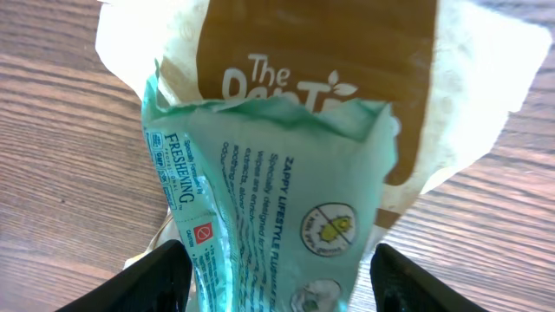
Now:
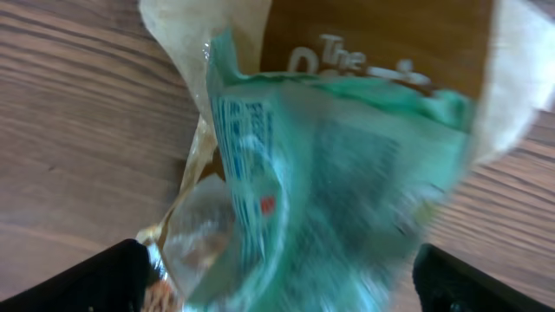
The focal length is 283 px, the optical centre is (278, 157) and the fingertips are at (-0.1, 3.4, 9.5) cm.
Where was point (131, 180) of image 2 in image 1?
[132, 209]
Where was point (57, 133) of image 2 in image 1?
[65, 169]
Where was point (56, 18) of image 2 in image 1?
[55, 66]
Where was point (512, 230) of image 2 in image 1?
[526, 248]
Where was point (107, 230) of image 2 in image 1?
[116, 258]
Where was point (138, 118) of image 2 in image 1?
[133, 150]
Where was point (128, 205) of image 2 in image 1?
[132, 233]
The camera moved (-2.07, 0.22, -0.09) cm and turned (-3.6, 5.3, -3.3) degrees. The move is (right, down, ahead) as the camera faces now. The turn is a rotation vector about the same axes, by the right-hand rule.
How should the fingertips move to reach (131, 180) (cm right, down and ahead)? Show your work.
Same point in image 1: (132, 209)
Lens distortion: small
Corrected for the turn = (132, 209) rotated by (3.6, -5.3, 3.3) degrees = (96, 184)
Disparity in x = 96 - 131 = -35 px
Pixels from centre = 96 - 278 = -182 px
Depth = (focal length * move right - pixels from centre * move ahead) / disparity = (283 * (-2.07) - (-182) * (-0.09)) / (-35) = (-585.81 - 16.38) / (-35) = -602.19 / (-35) = 17.2 cm
Right of the camera = (x - centre x) * depth / focal length = (131 - 278) * 17.2 / 283 = -8.9 cm
Down from the camera = (y - centre y) * depth / focal length = (180 - 157) * 17.2 / 283 = 1.4 cm
Offset = (right, down, depth) - fingertips = (-8.9, 1.4, 17.2) - (-0.1, 3.4, 9.5) = (-8.8, -2.0, 7.7) cm
Between the fingers? no
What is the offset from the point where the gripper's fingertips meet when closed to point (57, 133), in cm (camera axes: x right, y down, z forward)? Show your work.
Same point in image 1: (65, 169)
Lens distortion: small
Corrected for the turn = (65, 169) rotated by (3.6, -5.3, 3.3) degrees = (21, 137)
Disparity in x = 21 - 57 = -36 px
Pixels from centre = 21 - 278 = -257 px
Depth = (focal length * move right - pixels from centre * move ahead) / disparity = (283 * (-2.07) - (-257) * (-0.09)) / (-36) = (-585.81 - 23.13) / (-36) = -608.94 / (-36) = 16.9 cm
Right of the camera: about -13.4 cm
Down from the camera: about -1.4 cm
Offset = (right, down, depth) - fingertips = (-13.4, -1.4, 16.9) - (-0.1, 3.4, 9.5) = (-13.3, -4.8, 7.4) cm
Between the fingers? no
